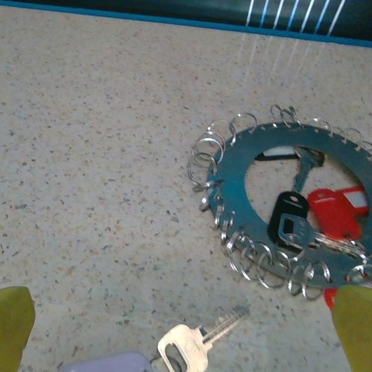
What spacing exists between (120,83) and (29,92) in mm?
82

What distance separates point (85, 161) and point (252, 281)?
14.4cm

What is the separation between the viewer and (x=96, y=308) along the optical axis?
16.1 centimetres

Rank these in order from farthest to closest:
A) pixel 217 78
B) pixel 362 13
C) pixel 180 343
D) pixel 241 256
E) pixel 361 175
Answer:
pixel 362 13, pixel 217 78, pixel 361 175, pixel 241 256, pixel 180 343

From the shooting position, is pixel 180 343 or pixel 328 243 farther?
pixel 328 243

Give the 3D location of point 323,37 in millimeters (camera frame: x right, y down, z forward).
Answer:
(178, -193, 397)

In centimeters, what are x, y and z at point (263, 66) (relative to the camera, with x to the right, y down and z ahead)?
(8.4, -12.9, 33.0)

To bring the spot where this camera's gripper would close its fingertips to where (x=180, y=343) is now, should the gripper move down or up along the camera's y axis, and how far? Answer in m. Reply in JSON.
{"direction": "down", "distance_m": 0.045}

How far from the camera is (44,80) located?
0.928 ft

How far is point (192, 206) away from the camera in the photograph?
207 mm

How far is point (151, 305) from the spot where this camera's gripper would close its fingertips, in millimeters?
79

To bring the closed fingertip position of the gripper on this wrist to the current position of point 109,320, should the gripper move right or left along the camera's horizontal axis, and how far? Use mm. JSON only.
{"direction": "left", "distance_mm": 39}

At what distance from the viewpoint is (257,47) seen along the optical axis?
35.5 centimetres

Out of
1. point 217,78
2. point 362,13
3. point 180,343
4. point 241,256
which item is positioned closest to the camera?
point 180,343

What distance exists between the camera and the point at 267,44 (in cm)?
36.3

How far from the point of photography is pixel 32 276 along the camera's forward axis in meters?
0.168

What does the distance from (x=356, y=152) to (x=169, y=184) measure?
0.152m

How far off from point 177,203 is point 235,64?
195mm

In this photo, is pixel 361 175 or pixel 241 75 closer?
pixel 361 175

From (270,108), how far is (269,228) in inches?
5.28

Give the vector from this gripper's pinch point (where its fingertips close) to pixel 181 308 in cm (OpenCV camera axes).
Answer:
(-0.2, 3.1, 7.2)

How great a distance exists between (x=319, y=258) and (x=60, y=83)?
0.261 metres

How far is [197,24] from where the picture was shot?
39.2 centimetres

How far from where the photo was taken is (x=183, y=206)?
206 mm

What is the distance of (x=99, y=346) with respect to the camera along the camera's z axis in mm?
149

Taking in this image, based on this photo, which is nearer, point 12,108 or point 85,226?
point 85,226

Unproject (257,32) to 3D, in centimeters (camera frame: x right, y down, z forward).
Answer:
(9.1, -19.8, 39.2)
